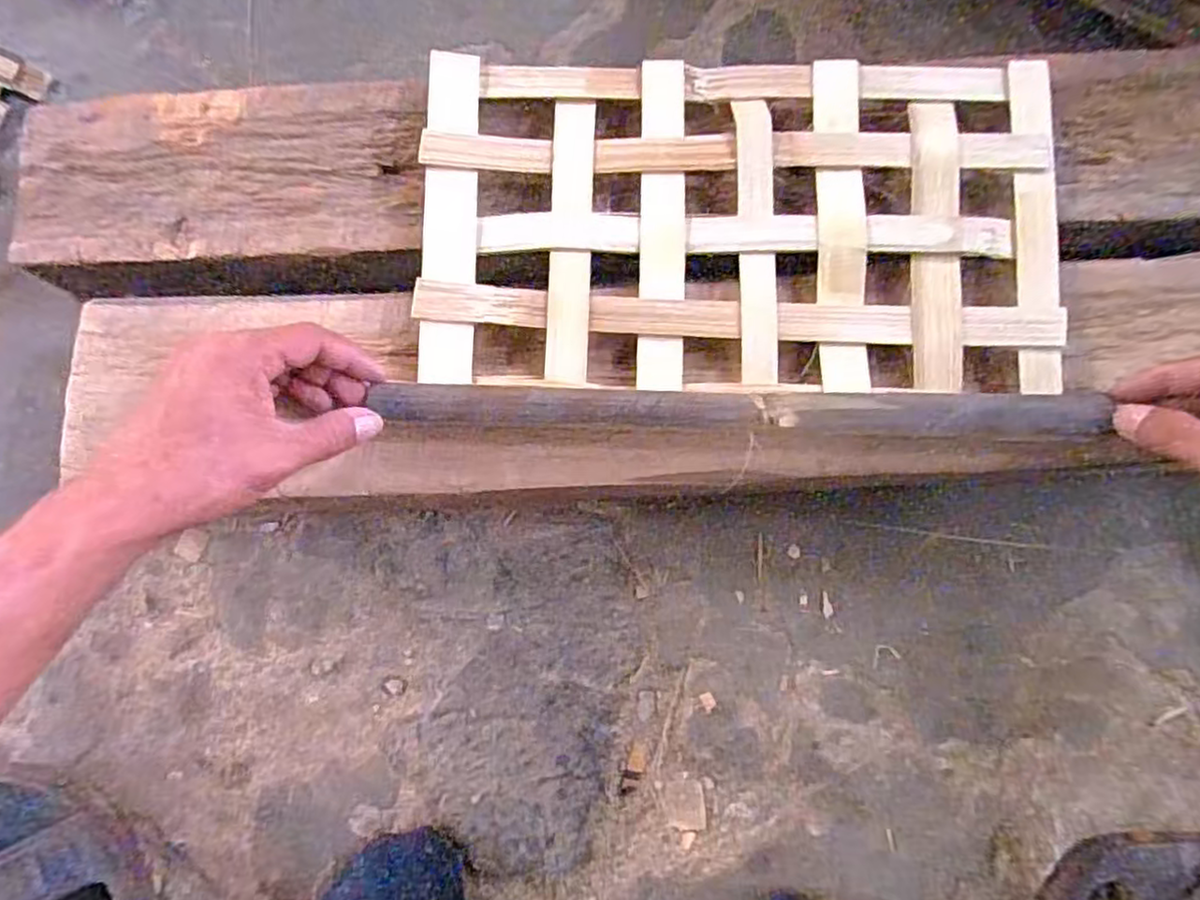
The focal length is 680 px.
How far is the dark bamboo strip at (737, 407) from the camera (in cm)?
36.2
